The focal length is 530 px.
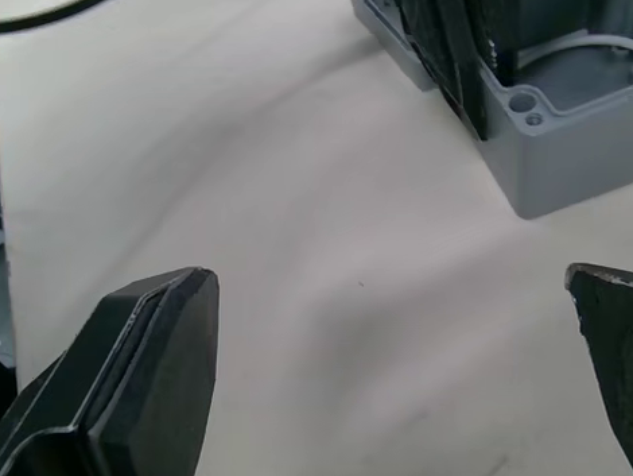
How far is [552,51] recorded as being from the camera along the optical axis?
0.651 feet

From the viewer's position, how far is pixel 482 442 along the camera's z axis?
13.1cm

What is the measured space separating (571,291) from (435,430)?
0.057 metres

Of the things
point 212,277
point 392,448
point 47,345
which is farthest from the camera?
point 47,345

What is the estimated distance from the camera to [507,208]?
0.172 meters

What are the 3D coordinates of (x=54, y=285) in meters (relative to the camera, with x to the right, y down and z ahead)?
(-0.105, 0.019, 0.216)

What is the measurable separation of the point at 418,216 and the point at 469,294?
1.39 inches

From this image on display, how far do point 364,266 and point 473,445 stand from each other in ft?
0.216

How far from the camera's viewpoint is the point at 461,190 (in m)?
0.182

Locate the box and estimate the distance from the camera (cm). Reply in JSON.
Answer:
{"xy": [617, 109], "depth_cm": 13.6}

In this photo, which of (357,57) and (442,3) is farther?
(357,57)

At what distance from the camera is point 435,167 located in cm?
19.1

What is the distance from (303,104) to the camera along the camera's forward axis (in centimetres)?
23.2

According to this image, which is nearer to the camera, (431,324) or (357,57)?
(431,324)

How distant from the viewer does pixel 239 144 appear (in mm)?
228

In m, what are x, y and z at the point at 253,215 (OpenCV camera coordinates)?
(-0.023, -0.008, 0.202)

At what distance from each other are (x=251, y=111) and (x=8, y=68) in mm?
189

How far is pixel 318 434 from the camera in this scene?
0.477ft
